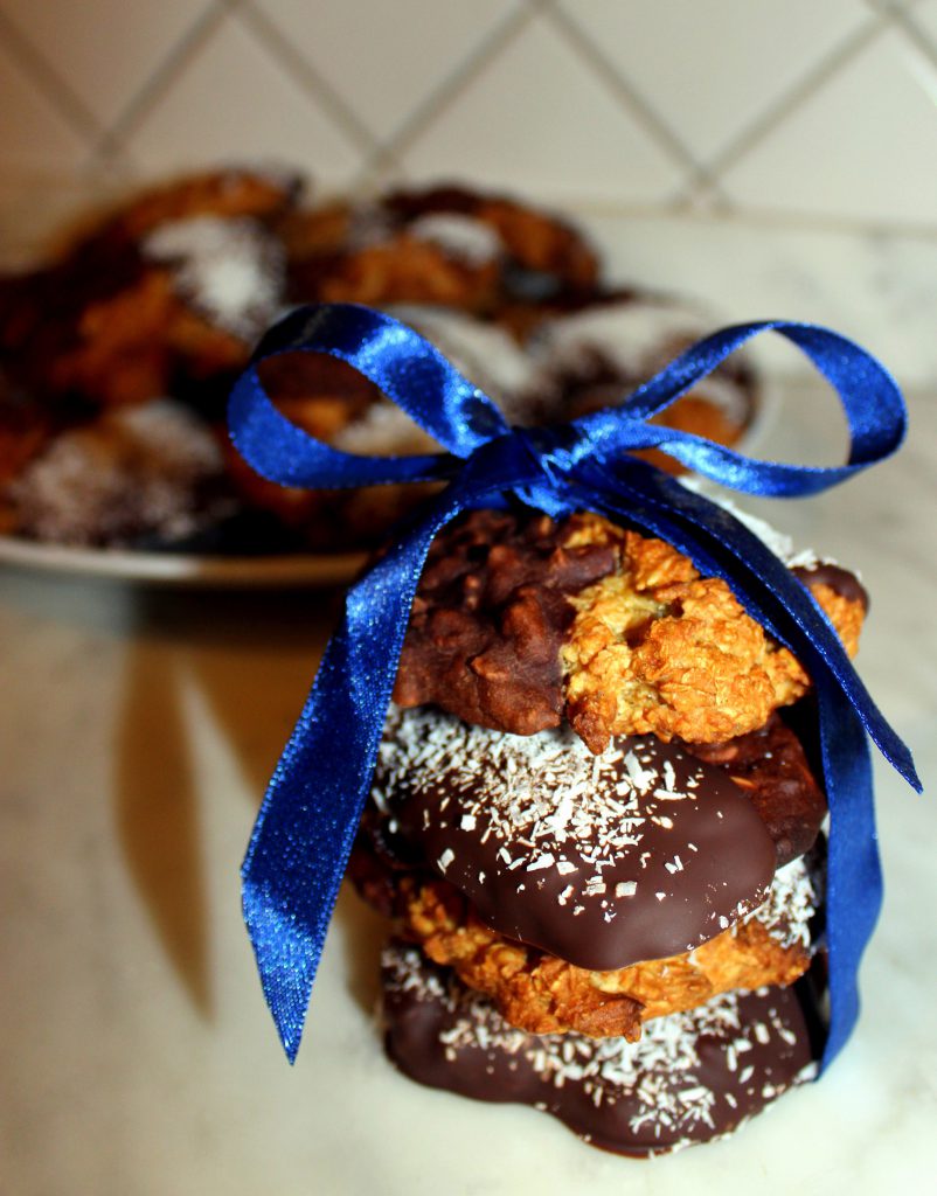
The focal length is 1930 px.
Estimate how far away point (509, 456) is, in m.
0.298
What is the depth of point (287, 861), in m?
0.292
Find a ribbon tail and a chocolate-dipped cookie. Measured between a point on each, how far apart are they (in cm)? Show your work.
Ribbon tail: at (328, 783), depth ≈ 28.9 cm
Chocolate-dipped cookie: at (592, 637), depth ≈ 27.7 cm
Gap across the image ≈ 4.5 cm
Depth gap = 28.9 - 27.7 = 1.2 cm
Total distance = sqrt(gap across the image^2 + depth gap^2) = sqrt(4.5^2 + 1.2^2) = 4.7 cm
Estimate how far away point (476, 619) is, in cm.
28.6
